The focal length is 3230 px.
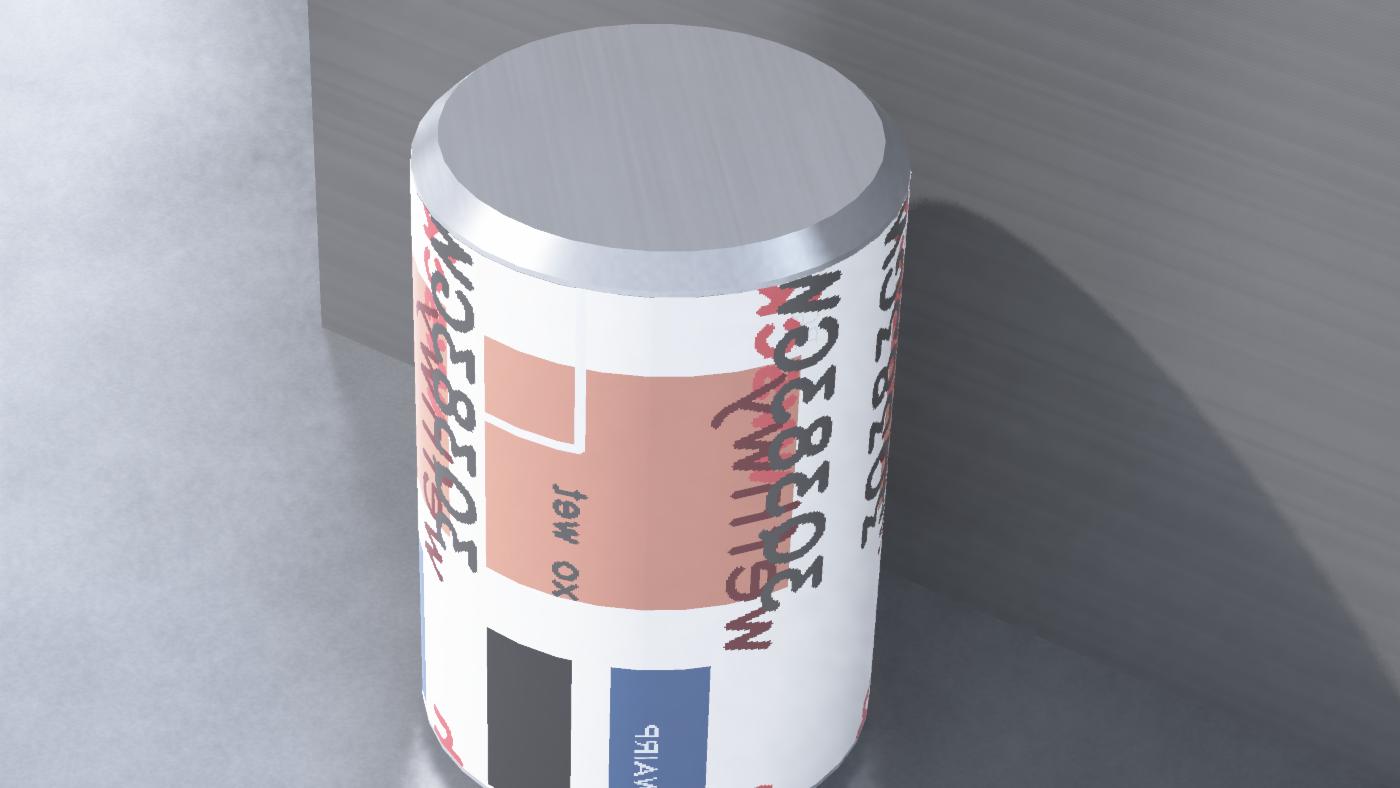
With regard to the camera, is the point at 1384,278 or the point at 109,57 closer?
the point at 1384,278

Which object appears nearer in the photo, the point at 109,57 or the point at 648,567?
the point at 648,567

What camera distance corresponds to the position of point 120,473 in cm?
58.6

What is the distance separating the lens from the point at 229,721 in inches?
20.92

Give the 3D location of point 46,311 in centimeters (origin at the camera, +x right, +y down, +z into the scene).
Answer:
(-12.7, -1.6, 62.8)

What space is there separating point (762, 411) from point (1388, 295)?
0.319ft

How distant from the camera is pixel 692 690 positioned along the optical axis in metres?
0.490

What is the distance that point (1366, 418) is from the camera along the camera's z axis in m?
0.495

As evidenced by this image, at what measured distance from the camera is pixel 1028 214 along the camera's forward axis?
0.514 metres

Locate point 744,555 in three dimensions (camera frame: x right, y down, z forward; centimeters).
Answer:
(0.7, 2.4, 47.7)

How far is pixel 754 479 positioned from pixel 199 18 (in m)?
0.300

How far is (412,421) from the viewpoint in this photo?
0.602 metres

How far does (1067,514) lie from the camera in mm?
539

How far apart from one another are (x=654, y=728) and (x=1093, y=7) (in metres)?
0.128

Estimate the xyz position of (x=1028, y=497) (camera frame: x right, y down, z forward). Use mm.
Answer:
(55, 17, 542)

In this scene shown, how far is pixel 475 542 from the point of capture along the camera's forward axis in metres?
0.487

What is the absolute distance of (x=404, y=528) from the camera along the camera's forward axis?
0.575 m

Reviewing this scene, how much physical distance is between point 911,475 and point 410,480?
95 millimetres

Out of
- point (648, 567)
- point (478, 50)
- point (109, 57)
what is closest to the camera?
point (648, 567)

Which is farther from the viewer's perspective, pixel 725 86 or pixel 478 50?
pixel 478 50

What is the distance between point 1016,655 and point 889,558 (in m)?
0.031

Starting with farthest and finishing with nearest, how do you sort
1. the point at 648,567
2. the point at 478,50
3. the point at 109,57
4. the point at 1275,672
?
the point at 109,57, the point at 478,50, the point at 1275,672, the point at 648,567

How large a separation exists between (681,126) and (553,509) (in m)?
0.060
